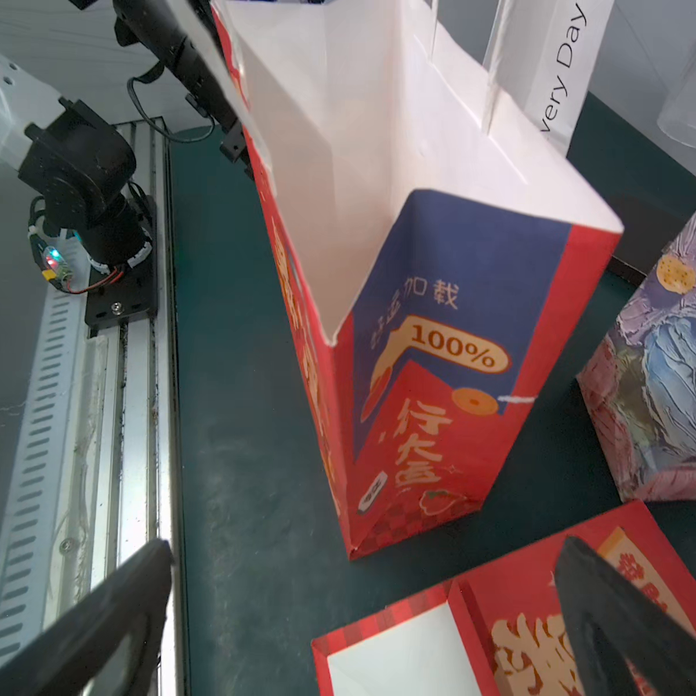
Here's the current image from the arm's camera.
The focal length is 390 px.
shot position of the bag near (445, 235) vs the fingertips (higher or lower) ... higher
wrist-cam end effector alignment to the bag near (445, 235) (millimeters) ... 25 to the right / 61 up
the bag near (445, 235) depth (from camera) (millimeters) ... 119
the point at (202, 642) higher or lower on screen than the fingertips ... lower
